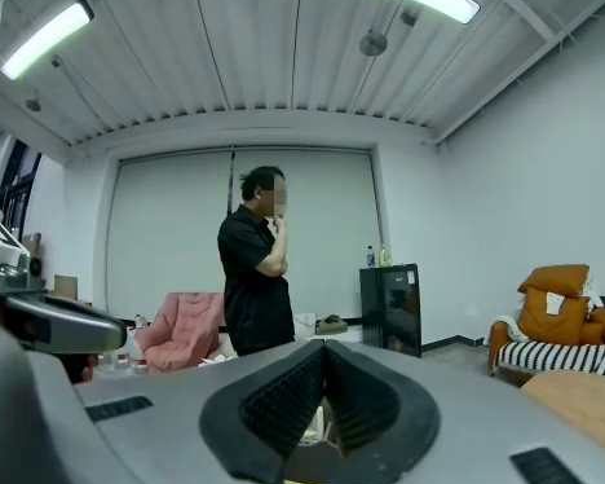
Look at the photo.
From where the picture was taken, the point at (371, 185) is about 2.31 m away.
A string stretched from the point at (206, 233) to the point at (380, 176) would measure 2.13 m.
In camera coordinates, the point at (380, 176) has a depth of 2.17 m.
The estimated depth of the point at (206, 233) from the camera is 2.13 m.
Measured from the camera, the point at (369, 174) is 2.34 m away.
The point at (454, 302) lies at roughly 1.94 m from the camera.
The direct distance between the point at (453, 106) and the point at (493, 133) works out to 0.66 m.
